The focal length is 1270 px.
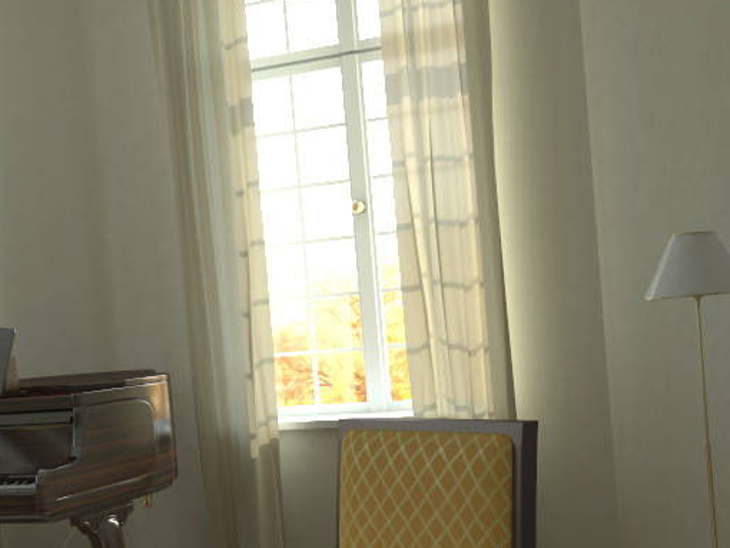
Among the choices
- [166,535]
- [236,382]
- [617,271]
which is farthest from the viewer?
[166,535]

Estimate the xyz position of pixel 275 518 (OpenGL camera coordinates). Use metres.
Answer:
(-0.44, -1.20, -6.17)

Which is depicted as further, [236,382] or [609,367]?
[236,382]

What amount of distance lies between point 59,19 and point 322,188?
1683 millimetres

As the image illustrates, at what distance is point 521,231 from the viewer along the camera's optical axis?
5906mm

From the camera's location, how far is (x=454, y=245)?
19.1 feet

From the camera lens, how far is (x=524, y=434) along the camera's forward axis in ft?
8.86

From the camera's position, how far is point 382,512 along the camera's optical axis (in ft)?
9.79

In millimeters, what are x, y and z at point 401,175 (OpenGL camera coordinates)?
(168, 455, -5945)

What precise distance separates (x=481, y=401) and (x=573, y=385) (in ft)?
1.41

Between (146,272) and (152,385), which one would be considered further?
(146,272)

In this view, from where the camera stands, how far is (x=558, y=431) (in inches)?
230

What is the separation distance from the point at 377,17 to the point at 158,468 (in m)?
2.75

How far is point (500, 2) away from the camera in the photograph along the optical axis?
595 cm

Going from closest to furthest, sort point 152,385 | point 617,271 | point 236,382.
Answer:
point 152,385 < point 617,271 < point 236,382

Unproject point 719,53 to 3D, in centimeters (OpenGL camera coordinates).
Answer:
(135, 83, -494)

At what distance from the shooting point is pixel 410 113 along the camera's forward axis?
6.01 metres

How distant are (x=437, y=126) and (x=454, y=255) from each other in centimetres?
60

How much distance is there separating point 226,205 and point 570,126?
1.70 m

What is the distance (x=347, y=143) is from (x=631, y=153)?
1640 mm

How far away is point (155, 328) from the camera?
6661 mm

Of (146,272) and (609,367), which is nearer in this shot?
(609,367)

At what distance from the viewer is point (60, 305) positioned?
671cm
